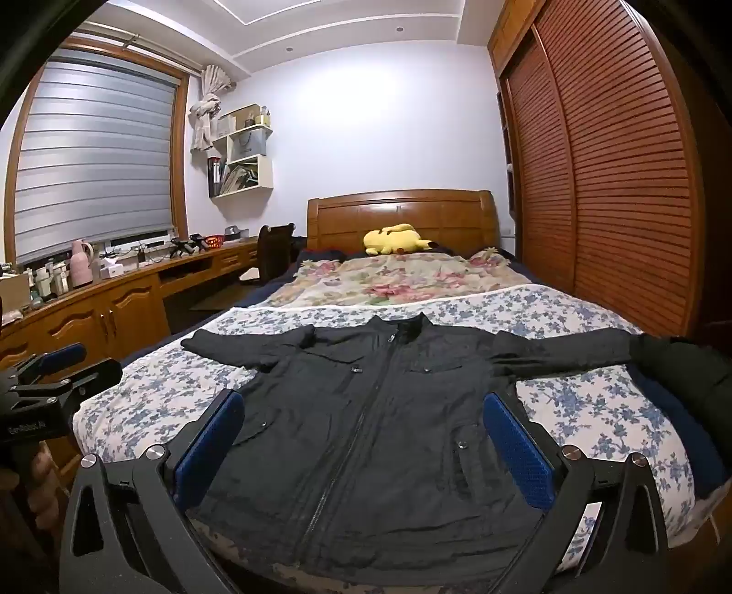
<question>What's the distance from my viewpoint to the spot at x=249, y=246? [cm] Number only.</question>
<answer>199.8</answer>
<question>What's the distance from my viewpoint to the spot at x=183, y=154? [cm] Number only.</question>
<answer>161.7</answer>
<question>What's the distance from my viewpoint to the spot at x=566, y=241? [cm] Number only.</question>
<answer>99.2</answer>
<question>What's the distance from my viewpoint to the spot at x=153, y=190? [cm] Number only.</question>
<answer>143.0</answer>
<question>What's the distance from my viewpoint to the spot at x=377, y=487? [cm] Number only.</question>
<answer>25.5</answer>
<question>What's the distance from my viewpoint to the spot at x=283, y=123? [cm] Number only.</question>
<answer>194.0</answer>
